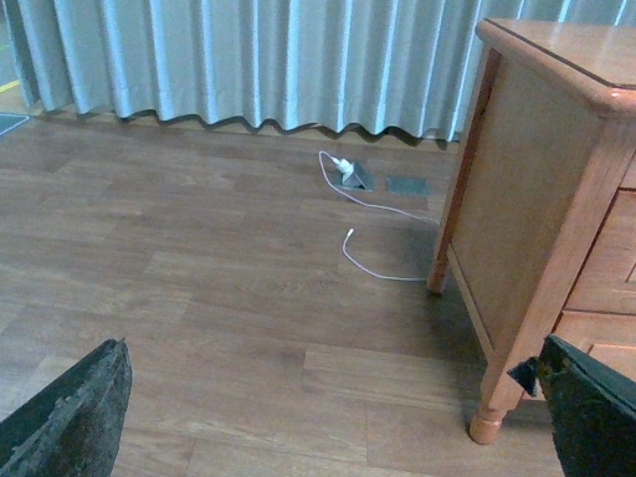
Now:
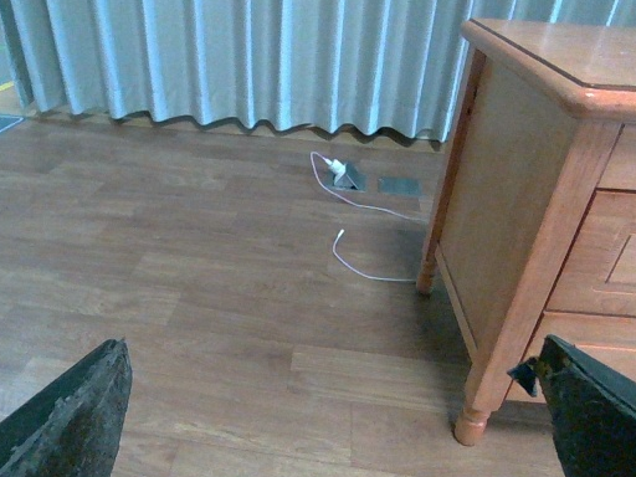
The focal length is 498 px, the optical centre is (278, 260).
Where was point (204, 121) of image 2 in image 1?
[210, 120]
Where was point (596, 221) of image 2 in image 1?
[618, 221]
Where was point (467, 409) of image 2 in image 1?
[483, 408]
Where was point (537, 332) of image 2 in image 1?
[555, 331]
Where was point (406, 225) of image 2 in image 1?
[416, 224]
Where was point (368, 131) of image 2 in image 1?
[375, 130]
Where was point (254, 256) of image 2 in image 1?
[264, 255]
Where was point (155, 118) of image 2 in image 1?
[162, 117]
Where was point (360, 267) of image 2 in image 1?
[371, 266]
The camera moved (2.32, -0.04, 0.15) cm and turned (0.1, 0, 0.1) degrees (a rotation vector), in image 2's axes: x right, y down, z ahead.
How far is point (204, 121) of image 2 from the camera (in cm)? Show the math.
Match in image 1: (210, 120)
Lens distortion: small
With the camera's turn undone = (210, 120) rotated by (-0.1, 0, -0.1) degrees = (210, 121)
Parallax in x = 210 - 204 = 6 px, too small to triangulate
Depth by eye: about 178.2 cm
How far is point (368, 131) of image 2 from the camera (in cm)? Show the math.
Match in image 1: (375, 130)
Lens distortion: small
With the camera's turn undone = (375, 130) rotated by (-0.1, 0, -0.1) degrees = (375, 131)
Parallax in x = 375 - 368 = 7 px, too small to triangulate
Depth by eye: about 176.4 cm
